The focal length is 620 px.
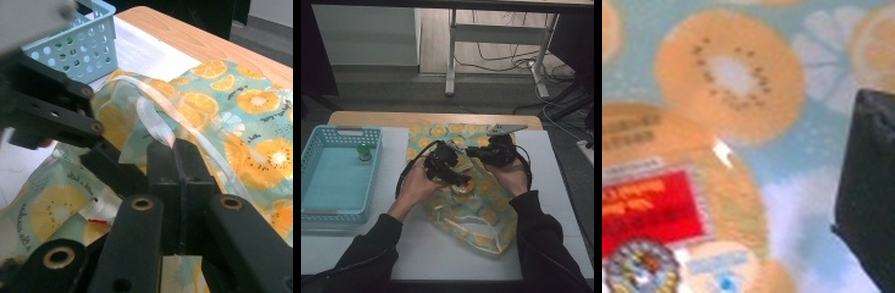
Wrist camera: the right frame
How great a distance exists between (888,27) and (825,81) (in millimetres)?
32

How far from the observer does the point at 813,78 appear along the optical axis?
0.210 metres

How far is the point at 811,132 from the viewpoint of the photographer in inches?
7.93

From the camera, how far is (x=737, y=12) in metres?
0.212

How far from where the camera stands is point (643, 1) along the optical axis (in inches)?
8.03

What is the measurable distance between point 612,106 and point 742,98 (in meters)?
0.052

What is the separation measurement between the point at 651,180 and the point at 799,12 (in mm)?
92

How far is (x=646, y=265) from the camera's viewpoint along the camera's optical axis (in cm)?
14.6

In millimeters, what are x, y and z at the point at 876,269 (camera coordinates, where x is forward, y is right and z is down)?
(111, 21, 21)

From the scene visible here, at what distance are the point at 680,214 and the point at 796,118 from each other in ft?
0.207

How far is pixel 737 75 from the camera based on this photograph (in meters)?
0.203

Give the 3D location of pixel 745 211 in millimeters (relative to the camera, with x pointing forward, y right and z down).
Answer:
(160, -1, 17)

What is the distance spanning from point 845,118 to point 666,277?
0.287 ft

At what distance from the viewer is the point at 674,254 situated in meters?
0.149

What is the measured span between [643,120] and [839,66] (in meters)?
0.079

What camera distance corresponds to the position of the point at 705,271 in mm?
150

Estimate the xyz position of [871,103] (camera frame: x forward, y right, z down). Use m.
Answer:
(0.114, 0.020, -0.007)

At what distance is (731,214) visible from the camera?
6.23 inches
